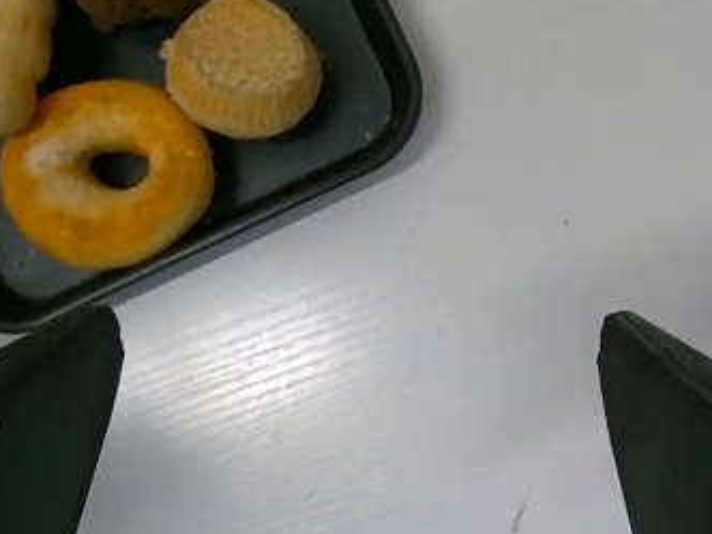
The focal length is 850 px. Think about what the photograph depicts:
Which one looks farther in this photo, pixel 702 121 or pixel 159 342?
pixel 159 342

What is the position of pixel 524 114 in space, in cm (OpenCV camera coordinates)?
(7.6, -6.9, 37.4)

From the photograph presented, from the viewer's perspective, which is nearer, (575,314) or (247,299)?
(575,314)

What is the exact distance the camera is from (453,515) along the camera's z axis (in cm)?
37.0

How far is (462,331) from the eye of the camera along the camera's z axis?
0.37m

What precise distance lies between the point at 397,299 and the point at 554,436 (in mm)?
90

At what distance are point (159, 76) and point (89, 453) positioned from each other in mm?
292

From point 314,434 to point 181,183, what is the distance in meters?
0.13

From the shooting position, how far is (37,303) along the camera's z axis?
0.41 m

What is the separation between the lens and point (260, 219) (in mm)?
369

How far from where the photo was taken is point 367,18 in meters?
0.38

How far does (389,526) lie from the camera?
1.230ft

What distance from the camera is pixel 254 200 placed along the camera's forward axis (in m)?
0.39

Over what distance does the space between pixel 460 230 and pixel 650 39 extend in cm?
12.1

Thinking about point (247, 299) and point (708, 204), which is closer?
point (708, 204)

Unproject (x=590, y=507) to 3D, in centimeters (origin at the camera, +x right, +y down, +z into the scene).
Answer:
(10.0, 10.2, 36.0)

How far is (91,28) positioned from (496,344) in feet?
0.81

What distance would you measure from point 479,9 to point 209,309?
0.19 m

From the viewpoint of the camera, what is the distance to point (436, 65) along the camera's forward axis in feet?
1.25

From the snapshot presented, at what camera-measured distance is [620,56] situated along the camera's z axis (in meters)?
0.37

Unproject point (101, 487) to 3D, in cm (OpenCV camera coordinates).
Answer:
(-11.7, 10.2, 39.9)
